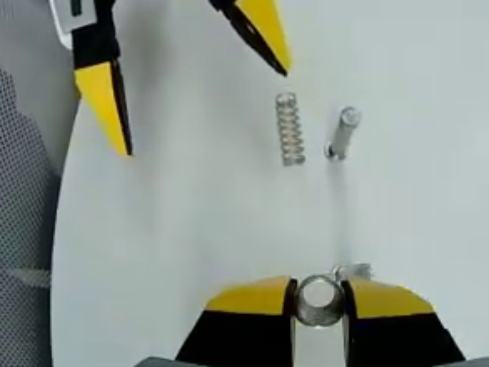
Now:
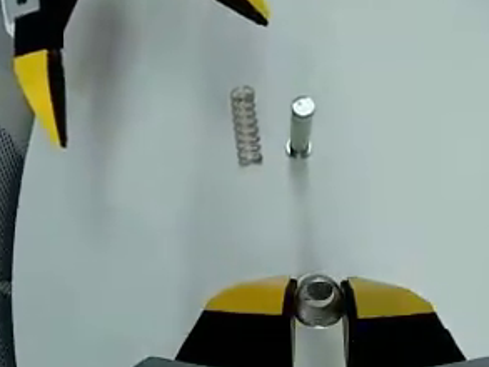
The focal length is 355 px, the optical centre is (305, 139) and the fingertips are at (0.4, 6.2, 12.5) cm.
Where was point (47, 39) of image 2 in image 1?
[107, 50]
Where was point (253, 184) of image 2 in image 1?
[292, 184]
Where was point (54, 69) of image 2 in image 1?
[116, 80]
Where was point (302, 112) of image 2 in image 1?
[350, 122]
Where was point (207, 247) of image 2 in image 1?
[249, 242]
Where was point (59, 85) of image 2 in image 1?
[121, 95]
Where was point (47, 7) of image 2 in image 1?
[101, 17]
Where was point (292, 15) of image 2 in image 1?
[316, 29]
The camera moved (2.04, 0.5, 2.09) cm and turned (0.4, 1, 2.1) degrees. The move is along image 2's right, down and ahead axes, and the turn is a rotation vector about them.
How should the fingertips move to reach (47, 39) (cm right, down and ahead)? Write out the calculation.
In image 1: (107, 50)
Lens distortion: too large to triangulate
Estimated depth ≈ 13.2 cm
Right of the camera ≈ -12.4 cm
Down from the camera ≈ -4.8 cm
From the fingertips = (right, down, depth) - fingertips = (-12.4, -4.8, 13.2) - (0.4, 6.2, 12.5) = (-12.8, -11.0, 0.7) cm
Between the fingers? no
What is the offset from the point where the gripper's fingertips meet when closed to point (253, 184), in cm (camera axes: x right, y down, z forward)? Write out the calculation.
In image 1: (292, 184)
Lens distortion: small
With the camera's turn undone = (292, 184) rotated by (-0.4, -1, -2.1) degrees = (287, 187)
Shift in x = 287 - 253 = 34 px
Pixels from centre = 287 - 305 = -18 px
Depth = (focal length × move right - pixels from centre × move ahead) / shift = (355 × 2.04 - (-18) × 2.09) / 34 = (724.2 - (-37.62)) / 34 = 761.82 / 34 = 22.4 cm
Right of the camera = (x - centre x) × depth / focal length = (253 - 305) × 22.4 / 355 = -3.3 cm
Down from the camera = (y - centre y) × depth / focal length = (184 - 139) × 22.4 / 355 = 2.8 cm
From the fingertips = (right, down, depth) - fingertips = (-3.3, 2.8, 22.4) - (0.4, 6.2, 12.5) = (-3.7, -3.4, 9.9) cm
Between the fingers? no
